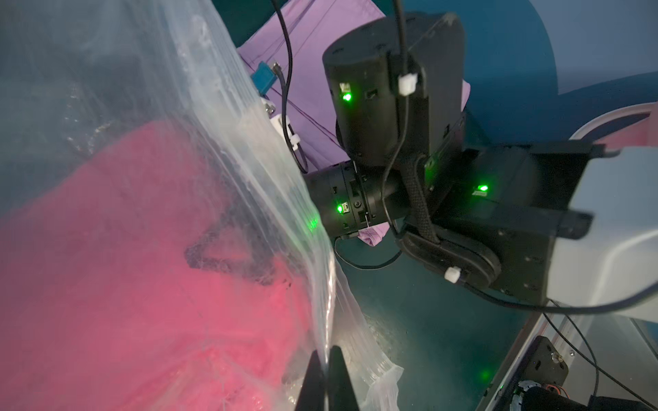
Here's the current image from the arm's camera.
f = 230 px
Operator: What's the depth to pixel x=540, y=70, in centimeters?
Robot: 33.9 centimeters
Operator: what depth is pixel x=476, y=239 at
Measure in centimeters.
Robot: 13.1 centimeters
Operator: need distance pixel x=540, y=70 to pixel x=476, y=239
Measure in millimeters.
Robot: 376 millimeters
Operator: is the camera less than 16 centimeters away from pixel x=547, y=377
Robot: no
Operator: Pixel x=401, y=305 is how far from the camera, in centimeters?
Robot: 30.4 centimeters
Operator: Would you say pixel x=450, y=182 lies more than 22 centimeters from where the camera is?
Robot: no
